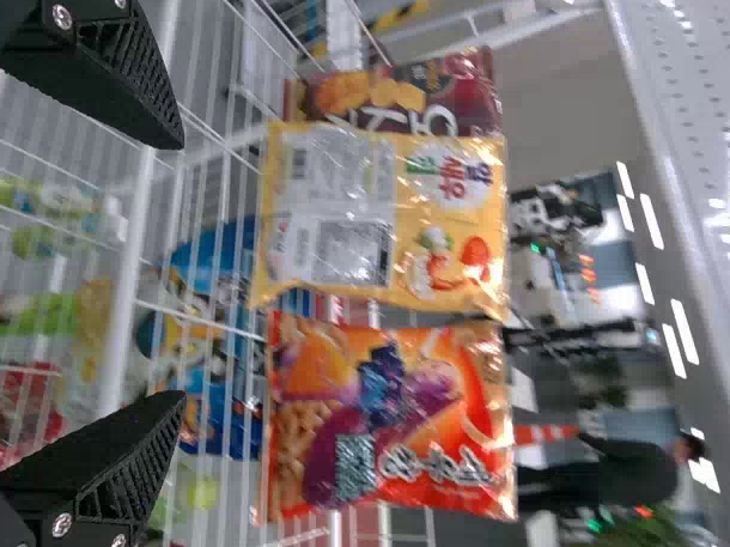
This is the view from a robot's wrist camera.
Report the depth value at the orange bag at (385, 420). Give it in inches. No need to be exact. 15
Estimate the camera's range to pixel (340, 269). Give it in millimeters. 413
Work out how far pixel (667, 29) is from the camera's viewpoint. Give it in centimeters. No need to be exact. 44
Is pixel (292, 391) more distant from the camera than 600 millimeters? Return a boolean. false
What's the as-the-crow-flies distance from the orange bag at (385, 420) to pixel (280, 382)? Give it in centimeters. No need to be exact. 10
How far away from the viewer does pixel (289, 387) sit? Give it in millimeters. 404
